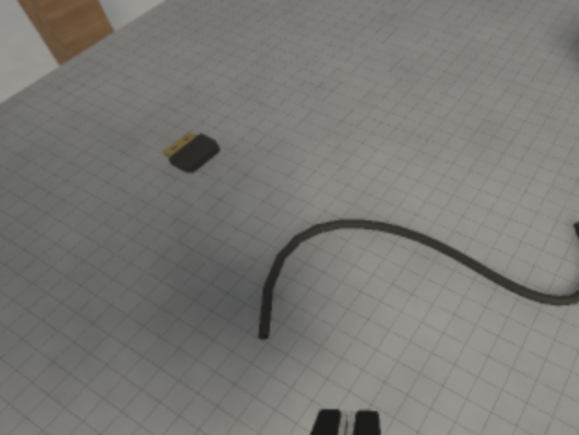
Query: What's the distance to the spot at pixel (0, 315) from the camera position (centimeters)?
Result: 34.7 centimeters
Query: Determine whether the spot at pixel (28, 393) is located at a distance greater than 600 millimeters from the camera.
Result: no
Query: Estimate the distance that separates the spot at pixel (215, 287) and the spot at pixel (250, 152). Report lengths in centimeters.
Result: 12.9 centimeters
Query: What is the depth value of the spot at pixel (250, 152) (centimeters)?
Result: 40.9 centimeters
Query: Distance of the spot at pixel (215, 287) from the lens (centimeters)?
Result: 32.8 centimeters
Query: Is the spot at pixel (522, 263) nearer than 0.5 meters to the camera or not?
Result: yes
